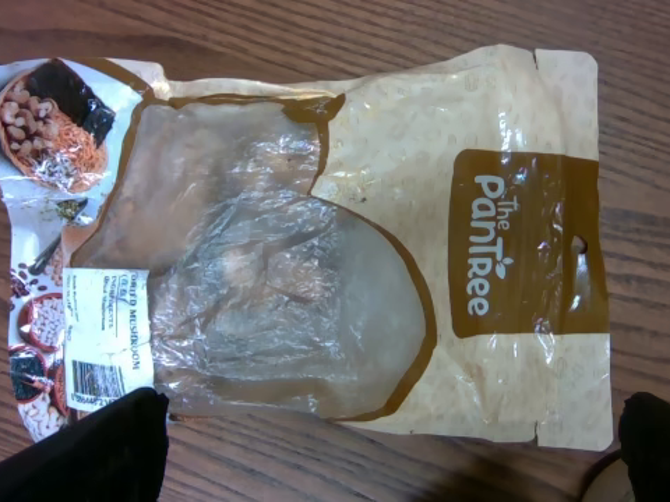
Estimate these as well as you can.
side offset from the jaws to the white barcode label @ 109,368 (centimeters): left by 10
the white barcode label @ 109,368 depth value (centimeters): 15
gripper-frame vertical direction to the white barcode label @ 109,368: down
